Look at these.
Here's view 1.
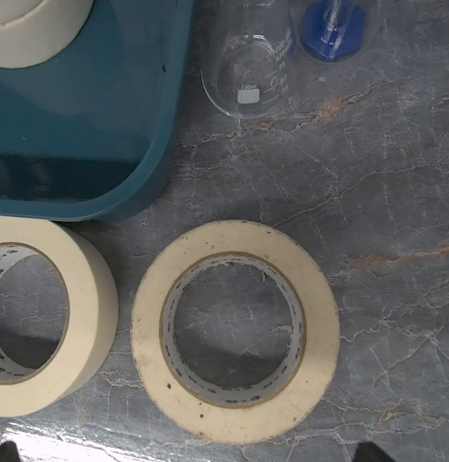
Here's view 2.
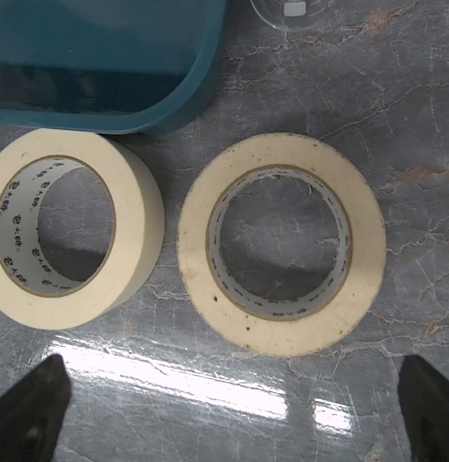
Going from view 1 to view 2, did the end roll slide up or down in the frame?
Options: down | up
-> up
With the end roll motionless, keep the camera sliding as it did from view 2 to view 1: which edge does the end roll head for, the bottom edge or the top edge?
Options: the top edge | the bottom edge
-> the bottom edge
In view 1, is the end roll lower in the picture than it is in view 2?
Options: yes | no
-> yes
